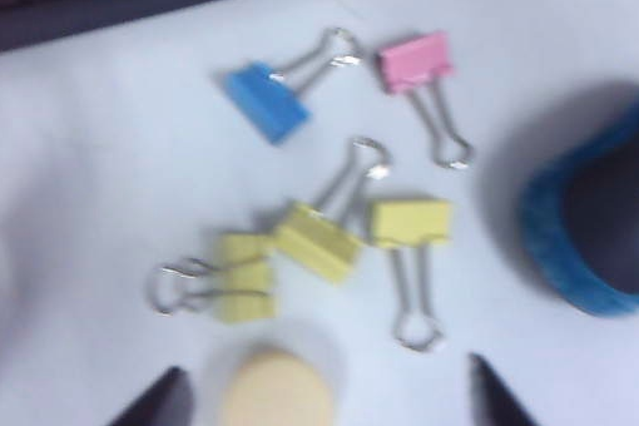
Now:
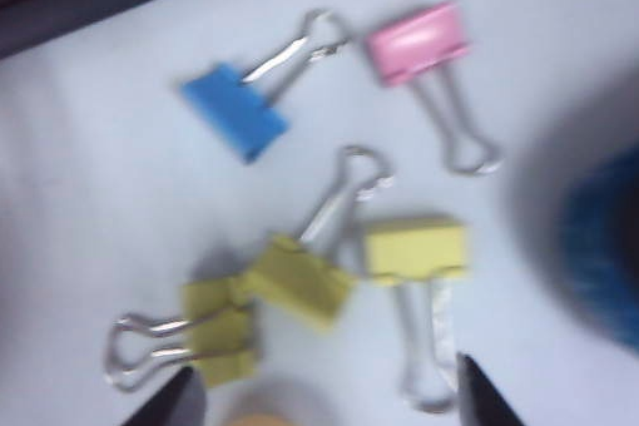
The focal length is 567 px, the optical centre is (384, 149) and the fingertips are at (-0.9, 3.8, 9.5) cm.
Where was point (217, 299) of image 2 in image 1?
[247, 252]
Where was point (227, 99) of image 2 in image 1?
[260, 90]
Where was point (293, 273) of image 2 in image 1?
[311, 235]
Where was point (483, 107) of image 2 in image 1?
[460, 116]
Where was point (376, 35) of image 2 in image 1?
[385, 51]
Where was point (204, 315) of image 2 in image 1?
[236, 264]
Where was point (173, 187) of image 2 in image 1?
[209, 159]
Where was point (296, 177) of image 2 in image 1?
[313, 159]
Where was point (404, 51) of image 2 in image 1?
[405, 66]
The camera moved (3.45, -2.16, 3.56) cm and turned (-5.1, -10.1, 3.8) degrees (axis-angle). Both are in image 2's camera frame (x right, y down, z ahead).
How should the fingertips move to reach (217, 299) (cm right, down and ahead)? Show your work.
In image 1: (247, 252)
Lens distortion: small
Corrected for the turn = (247, 252) rotated by (5.1, 10.1, -3.8) degrees = (356, 204)
Parallax in x = 356 − 217 = 139 px
Pixels from centre = 356 − 384 = -28 px
Depth = (focal length × move right − pixels from centre × move ahead) ÷ parallax = (567 × 3.45 − (-28) × 3.56) ÷ 139 = (1956.15 − (-99.68)) ÷ 139 = 2055.83 ÷ 139 = 14.8 cm
Right of the camera = (x − centre x) × depth ÷ focal length = (217 − 384) × 14.8 ÷ 567 = -4.4 cm
Down from the camera = (y − centre y) × depth ÷ focal length = (299 − 149) × 14.8 ÷ 567 = 3.9 cm
From the fingertips = (right, down, depth) − fingertips = (-4.4, 3.9, 14.8) − (-0.9, 3.8, 9.5) = (-3.5, 0.1, 5.3) cm
Between the fingers? no
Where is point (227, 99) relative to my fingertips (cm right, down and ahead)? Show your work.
In image 1: (260, 90)
Lens distortion: small
Corrected for the turn = (260, 90) rotated by (5.1, 10.1, -3.8) degrees = (356, 45)
Parallax in x = 356 − 227 = 129 px
Pixels from centre = 356 − 384 = -28 px
Depth = (focal length × move right − pixels from centre × move ahead) ÷ parallax = (567 × 3.45 − (-28) × 3.56) ÷ 129 = (1956.15 − (-99.68)) ÷ 129 = 2055.83 ÷ 129 = 15.9 cm
Right of the camera = (x − centre x) × depth ÷ focal length = (227 − 384) × 15.9 ÷ 567 = -4.4 cm
Down from the camera = (y − centre y) × depth ÷ focal length = (99 − 149) × 15.9 ÷ 567 = -1.4 cm
From the fingertips = (right, down, depth) − fingertips = (-4.4, -1.4, 15.9) − (-0.9, 3.8, 9.5) = (-3.5, -5.2, 6.4) cm
Between the fingers? no
